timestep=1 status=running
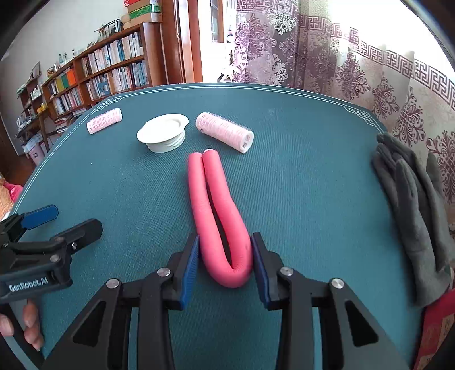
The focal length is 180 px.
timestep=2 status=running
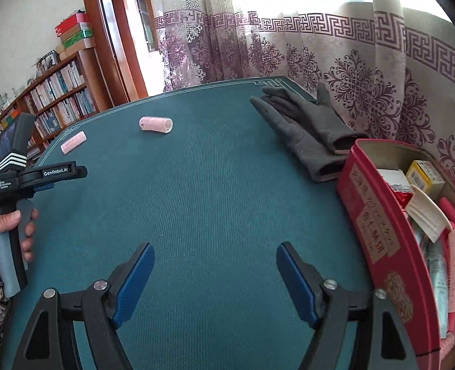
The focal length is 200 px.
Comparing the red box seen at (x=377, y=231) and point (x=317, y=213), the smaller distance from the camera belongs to the red box seen at (x=377, y=231).
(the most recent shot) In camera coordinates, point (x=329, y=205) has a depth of 190 mm.
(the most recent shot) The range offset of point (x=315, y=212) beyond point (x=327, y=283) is 115 mm.
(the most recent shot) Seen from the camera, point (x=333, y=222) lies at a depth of 174 mm.
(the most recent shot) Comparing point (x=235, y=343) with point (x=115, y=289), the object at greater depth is point (x=235, y=343).
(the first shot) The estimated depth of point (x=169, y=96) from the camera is 317 mm.
